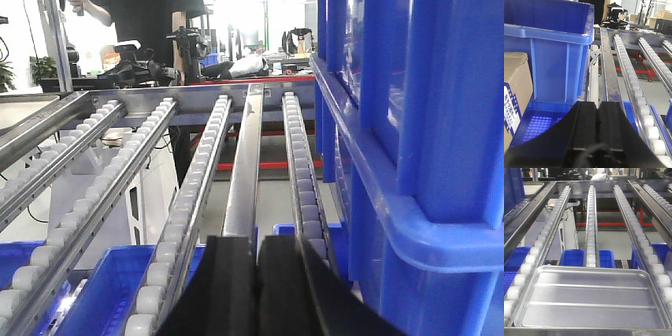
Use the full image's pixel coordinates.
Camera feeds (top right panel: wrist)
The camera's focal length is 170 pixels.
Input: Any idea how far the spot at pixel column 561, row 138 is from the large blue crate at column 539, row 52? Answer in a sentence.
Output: The distance from the spot at pixel column 561, row 138 to the large blue crate at column 539, row 52 is 26.7 cm.
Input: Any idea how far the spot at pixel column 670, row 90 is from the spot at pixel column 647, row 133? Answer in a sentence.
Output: The distance from the spot at pixel column 670, row 90 to the spot at pixel column 647, row 133 is 27.9 cm.
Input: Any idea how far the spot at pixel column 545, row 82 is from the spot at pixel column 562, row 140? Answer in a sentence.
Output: The distance from the spot at pixel column 545, row 82 to the spot at pixel column 562, row 140 is 30.0 cm.
